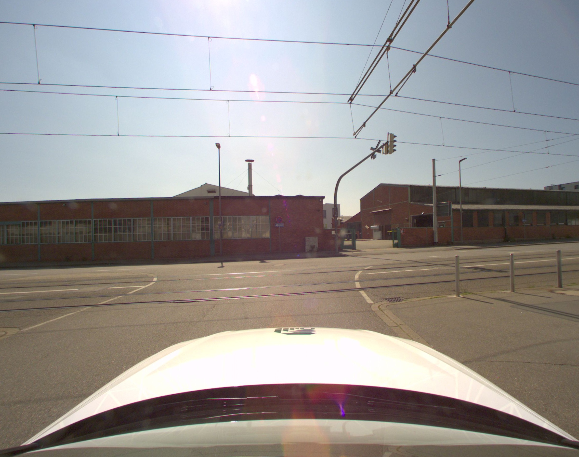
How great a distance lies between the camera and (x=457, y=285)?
646cm

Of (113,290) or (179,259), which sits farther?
(179,259)

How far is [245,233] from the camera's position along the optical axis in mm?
21968

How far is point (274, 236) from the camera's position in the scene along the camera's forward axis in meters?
22.4

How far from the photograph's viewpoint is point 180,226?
21.4m

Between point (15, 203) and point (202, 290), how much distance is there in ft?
85.4

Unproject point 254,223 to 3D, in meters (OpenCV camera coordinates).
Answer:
(-3.11, -0.38, 22.08)

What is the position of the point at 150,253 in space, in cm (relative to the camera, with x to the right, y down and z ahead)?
(-1199, 214, 2134)

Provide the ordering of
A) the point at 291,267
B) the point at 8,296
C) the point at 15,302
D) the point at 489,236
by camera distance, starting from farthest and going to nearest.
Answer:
the point at 489,236 → the point at 291,267 → the point at 8,296 → the point at 15,302

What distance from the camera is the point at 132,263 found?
2021cm

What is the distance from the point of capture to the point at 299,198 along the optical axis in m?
22.8

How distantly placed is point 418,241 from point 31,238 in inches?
1459

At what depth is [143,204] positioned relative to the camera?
843 inches

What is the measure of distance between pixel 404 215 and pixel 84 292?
1380 inches

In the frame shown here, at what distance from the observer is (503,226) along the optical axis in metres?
29.1

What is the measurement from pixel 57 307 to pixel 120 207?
18.2m

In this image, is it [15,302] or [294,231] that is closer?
[15,302]

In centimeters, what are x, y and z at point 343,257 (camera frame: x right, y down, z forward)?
(406, 213, 1841)

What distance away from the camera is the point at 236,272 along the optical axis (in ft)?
36.0

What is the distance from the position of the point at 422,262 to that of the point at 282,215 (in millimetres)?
13002

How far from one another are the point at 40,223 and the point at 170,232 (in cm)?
1019

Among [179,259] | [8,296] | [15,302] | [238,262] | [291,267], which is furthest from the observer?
[179,259]

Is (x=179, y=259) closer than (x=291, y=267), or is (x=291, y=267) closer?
(x=291, y=267)
